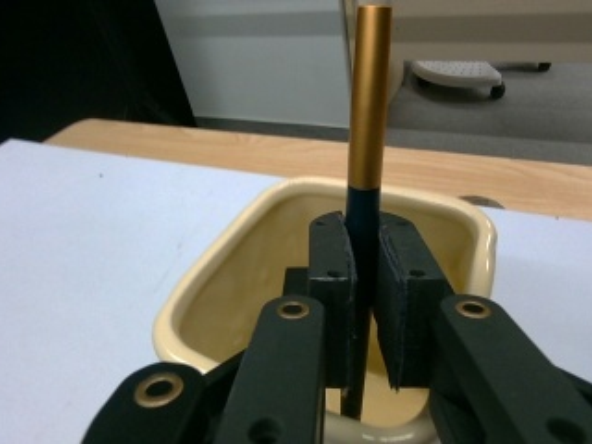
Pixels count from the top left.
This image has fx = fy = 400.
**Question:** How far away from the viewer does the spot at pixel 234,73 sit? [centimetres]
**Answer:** 151.1 centimetres

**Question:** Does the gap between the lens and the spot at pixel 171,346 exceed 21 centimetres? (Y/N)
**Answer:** N

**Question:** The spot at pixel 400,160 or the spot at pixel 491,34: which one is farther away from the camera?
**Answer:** the spot at pixel 491,34

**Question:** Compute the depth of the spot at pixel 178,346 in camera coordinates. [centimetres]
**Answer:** 9.0 centimetres

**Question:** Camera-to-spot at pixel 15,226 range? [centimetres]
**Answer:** 36.9 centimetres

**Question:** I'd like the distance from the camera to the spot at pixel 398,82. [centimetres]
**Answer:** 176.0 centimetres

